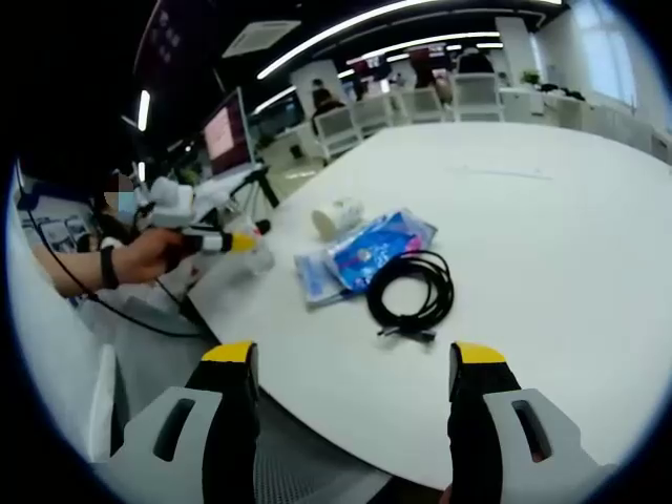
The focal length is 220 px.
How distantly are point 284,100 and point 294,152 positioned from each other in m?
1.164

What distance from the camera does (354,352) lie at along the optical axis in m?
0.233

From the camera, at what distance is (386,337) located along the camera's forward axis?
0.767ft

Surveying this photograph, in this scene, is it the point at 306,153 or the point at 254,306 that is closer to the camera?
the point at 254,306

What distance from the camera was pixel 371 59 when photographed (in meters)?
2.608

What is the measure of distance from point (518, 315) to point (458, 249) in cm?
13.6

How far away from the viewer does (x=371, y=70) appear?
274.0 centimetres

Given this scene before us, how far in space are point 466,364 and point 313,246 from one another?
1.226 ft

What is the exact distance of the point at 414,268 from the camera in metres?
0.285

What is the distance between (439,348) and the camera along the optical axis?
20.0 centimetres

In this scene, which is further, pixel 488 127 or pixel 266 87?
pixel 266 87

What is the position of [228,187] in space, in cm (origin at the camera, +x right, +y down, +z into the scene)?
(-30.9, -15.8, 51.6)

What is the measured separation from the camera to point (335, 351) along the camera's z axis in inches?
9.49

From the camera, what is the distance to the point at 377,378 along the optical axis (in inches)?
7.83

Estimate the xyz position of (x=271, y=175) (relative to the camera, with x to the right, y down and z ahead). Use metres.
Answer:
(-1.477, -1.426, 4.132)

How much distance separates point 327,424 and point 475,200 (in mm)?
425

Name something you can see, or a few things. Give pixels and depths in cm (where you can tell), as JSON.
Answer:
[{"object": "packet", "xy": [368, 249], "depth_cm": 32.2}, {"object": "jar", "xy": [252, 264], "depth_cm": 39.0}, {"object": "cable", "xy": [413, 293]}, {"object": "roll", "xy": [337, 217], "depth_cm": 38.5}]
